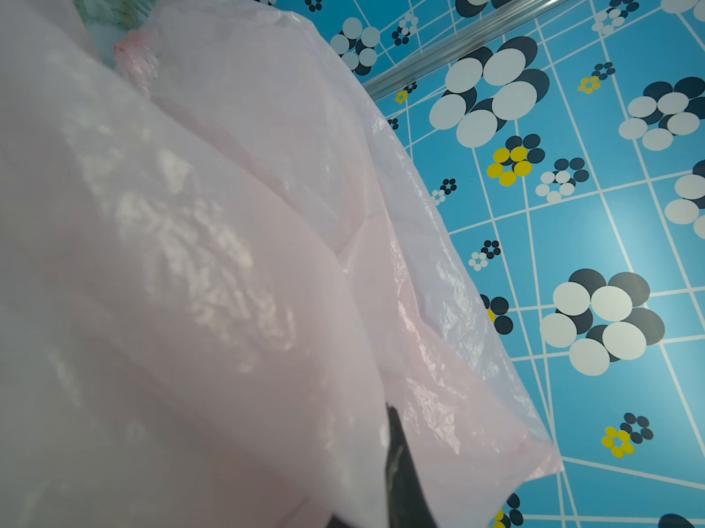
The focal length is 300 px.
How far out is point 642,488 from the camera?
394mm

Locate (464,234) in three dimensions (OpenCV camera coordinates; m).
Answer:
(0.244, -0.060, 0.613)

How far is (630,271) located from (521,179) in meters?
0.24

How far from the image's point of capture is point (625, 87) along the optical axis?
51.8 cm

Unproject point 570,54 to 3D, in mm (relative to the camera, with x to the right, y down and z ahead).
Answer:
(467, -421, 582)

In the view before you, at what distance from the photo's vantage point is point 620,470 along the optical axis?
0.41m

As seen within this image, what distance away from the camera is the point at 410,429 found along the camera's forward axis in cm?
13.4

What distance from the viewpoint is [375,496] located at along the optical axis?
63 mm

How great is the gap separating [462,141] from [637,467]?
626 millimetres

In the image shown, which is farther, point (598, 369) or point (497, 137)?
point (497, 137)

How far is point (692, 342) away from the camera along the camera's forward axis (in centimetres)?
39.8

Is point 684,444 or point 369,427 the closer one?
point 369,427

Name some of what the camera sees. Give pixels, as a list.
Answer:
- film (158, 274)

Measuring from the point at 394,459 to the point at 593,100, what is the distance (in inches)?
29.60

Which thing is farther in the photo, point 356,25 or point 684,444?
point 356,25

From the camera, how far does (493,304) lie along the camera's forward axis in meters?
0.55

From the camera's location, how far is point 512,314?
531 mm

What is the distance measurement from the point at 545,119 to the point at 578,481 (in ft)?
2.04
